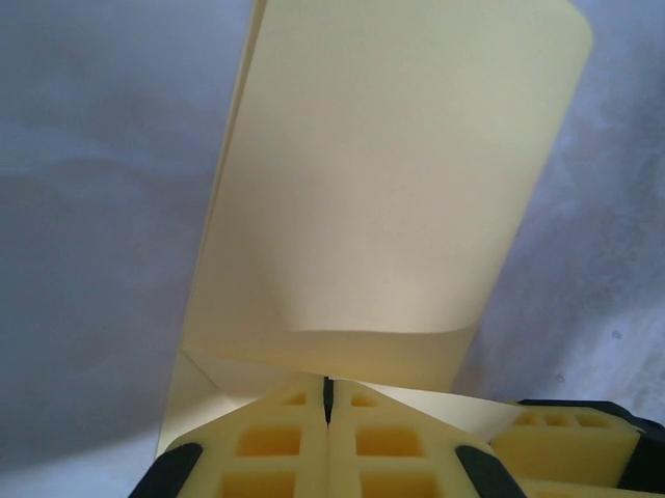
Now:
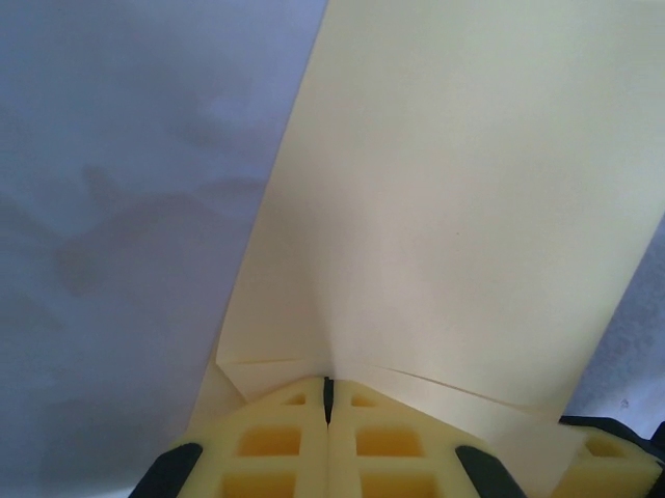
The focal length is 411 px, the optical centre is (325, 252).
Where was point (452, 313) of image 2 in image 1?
[352, 294]
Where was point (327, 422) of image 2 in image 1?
on the gripper
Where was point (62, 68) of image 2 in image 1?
out of view
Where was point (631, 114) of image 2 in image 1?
[510, 92]
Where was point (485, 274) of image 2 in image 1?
[382, 253]
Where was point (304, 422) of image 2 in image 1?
on the gripper
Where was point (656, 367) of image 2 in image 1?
[585, 341]
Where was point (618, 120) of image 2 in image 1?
[498, 98]
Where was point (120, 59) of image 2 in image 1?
out of view
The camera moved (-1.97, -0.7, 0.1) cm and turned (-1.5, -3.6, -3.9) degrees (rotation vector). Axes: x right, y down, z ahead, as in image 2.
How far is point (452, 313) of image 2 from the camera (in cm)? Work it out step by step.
In image 1: (352, 294)
Lens distortion: small
Corrected for the turn = (352, 294) rotated by (1.5, 3.6, 3.9) degrees = (375, 286)
Disparity in x = 375 − 452 = -77 px
Pixels from centre = 375 − 325 = 50 px
Depth = (focal length × move right − pixels from centre × move ahead) / disparity = (411 × (-1.97) − 50 × 0.1) / (-77) = (-809.67 − 5) / (-77) = -814.67 / (-77) = 10.6 cm
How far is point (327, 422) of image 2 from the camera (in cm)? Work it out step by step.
In image 1: it moves with the camera, so can't triangulate
Estimated depth ≈ 7.2 cm
